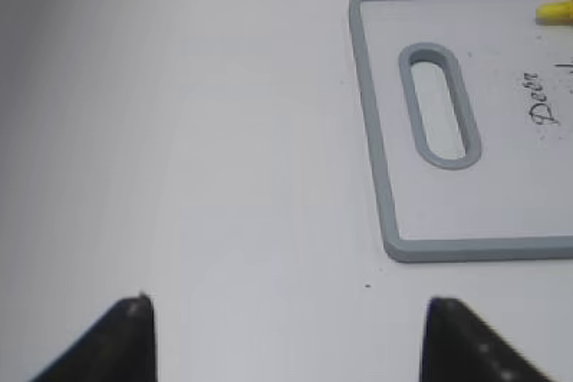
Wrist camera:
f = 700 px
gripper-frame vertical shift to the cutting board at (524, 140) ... Down 67 mm
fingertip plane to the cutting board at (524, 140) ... 314 mm
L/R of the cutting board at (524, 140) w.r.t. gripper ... Right
